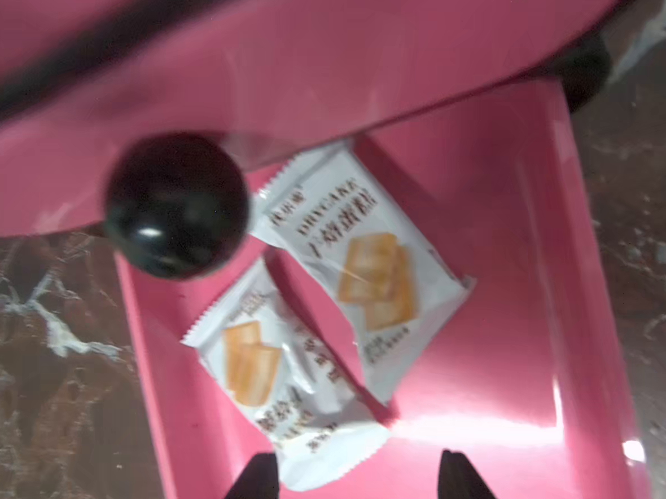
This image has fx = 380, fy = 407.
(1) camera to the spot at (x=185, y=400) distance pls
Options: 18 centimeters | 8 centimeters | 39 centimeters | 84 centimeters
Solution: 18 centimeters
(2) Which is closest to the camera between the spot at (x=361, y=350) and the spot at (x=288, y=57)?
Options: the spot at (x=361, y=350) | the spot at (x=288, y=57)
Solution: the spot at (x=288, y=57)
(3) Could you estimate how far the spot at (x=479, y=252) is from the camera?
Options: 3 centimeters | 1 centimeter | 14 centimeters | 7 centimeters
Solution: 14 centimeters
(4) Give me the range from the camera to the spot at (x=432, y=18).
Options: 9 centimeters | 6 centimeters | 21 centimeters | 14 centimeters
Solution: 6 centimeters
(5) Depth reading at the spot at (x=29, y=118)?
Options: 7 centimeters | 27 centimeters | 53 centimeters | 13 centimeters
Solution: 7 centimeters
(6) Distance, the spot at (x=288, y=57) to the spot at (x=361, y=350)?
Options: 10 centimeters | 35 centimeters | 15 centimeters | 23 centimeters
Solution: 10 centimeters
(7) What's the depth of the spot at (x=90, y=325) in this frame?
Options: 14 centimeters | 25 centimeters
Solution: 25 centimeters
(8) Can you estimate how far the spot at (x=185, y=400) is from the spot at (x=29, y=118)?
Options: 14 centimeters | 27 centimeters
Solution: 14 centimeters
